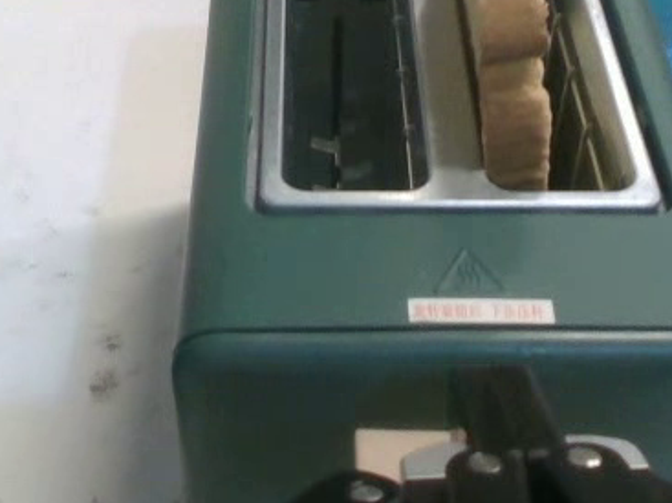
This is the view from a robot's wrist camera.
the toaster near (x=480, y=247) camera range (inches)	9.4
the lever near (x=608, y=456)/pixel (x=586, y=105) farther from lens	pixel (x=586, y=105)
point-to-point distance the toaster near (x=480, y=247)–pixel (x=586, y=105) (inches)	2.9
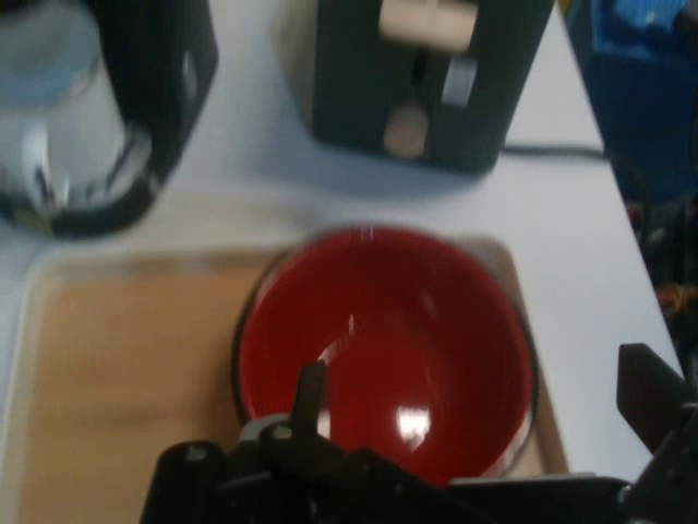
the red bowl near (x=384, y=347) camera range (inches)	15.4
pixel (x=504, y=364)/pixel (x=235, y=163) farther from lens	pixel (x=235, y=163)
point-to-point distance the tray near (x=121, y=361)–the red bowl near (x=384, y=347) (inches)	6.0
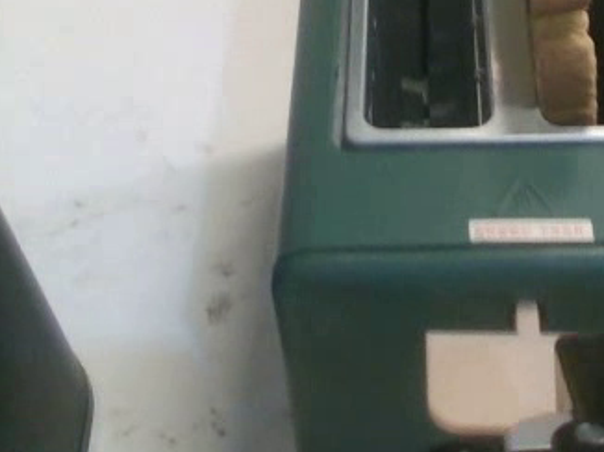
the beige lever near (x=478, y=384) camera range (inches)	10.1
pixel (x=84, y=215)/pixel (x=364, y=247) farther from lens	pixel (x=84, y=215)
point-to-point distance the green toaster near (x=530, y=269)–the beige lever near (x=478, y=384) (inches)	1.2
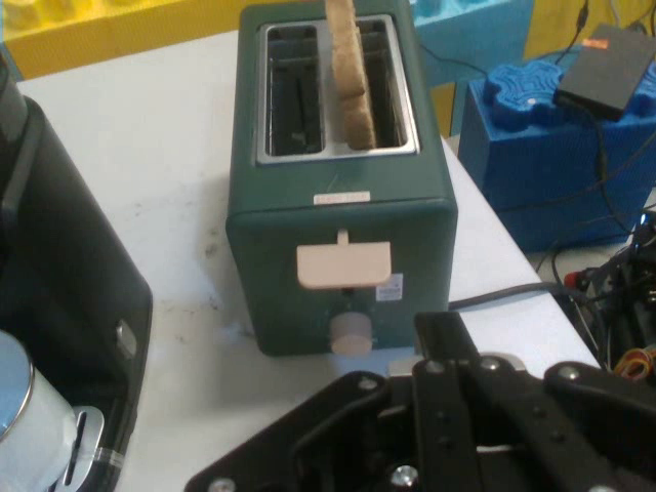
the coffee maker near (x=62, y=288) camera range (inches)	13.6
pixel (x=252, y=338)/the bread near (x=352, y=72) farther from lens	pixel (x=252, y=338)
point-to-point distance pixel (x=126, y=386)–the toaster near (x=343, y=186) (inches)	8.2
